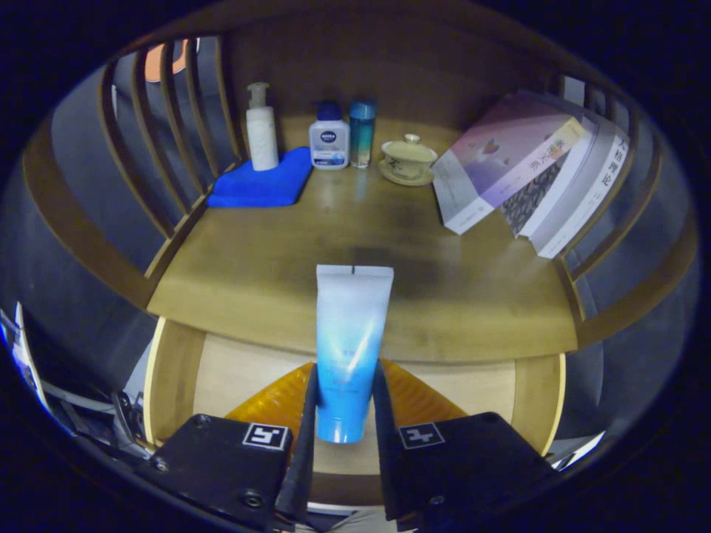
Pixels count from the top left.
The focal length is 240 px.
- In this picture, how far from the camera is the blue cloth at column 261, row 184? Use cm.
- Roughly 29.7 cm from the viewpoint.
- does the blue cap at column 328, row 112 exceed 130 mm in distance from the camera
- Yes.
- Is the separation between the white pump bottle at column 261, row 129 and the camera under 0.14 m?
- No.
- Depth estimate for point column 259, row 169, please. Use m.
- 0.338 m or so.
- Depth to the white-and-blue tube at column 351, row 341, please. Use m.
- Approximately 0.111 m.
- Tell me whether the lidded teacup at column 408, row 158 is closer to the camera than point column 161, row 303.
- No.
